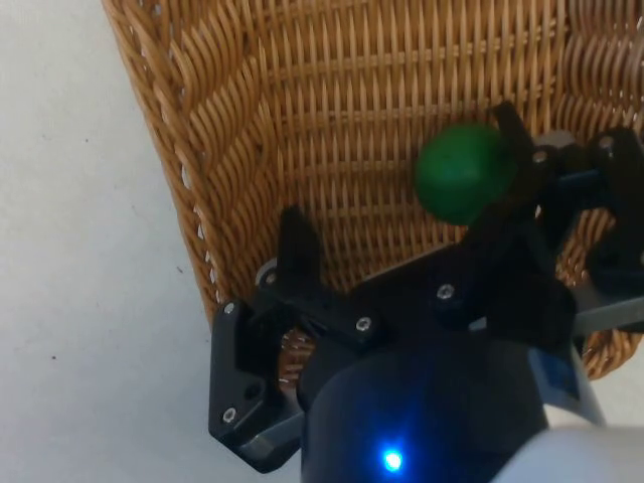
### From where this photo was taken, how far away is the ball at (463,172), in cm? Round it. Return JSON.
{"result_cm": 25}

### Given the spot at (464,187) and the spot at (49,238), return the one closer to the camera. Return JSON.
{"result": "spot at (464,187)"}

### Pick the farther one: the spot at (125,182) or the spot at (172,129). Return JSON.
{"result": "spot at (125,182)"}

